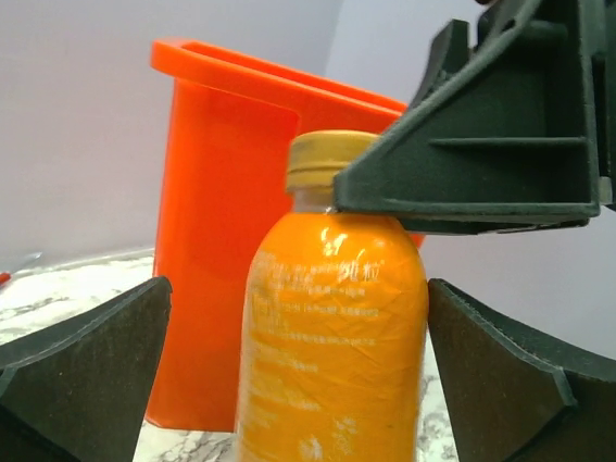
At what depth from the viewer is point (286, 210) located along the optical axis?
0.362 meters

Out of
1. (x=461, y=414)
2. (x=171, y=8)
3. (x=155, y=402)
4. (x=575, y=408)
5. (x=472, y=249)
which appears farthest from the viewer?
(x=472, y=249)

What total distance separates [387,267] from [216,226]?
0.848 feet

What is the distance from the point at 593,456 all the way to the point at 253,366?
0.302ft

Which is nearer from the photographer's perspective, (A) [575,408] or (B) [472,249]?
(A) [575,408]

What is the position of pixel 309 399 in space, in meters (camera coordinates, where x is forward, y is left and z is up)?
(0.120, 0.000, -0.048)

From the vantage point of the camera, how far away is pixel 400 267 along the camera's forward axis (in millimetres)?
126

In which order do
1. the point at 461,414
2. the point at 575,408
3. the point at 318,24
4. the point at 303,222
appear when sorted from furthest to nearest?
the point at 318,24
the point at 303,222
the point at 461,414
the point at 575,408

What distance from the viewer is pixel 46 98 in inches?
22.76

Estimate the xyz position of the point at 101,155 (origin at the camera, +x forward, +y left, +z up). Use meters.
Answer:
(0.668, 0.322, 0.117)

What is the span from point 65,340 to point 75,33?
615 millimetres

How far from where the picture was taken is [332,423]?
119 millimetres

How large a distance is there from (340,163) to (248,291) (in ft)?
0.169

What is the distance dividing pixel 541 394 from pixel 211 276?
1.103ft

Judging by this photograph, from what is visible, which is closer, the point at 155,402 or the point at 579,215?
the point at 579,215

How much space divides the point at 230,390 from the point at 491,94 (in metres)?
0.403

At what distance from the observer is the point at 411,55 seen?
0.828 m

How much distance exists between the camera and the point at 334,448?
11.9 cm

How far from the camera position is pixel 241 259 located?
1.244 ft

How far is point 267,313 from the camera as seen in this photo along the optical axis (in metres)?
0.128

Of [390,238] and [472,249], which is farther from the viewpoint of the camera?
[472,249]

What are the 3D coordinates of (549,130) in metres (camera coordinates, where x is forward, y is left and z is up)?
(0.142, -0.082, 0.034)

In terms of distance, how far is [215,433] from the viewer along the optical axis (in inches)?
18.55
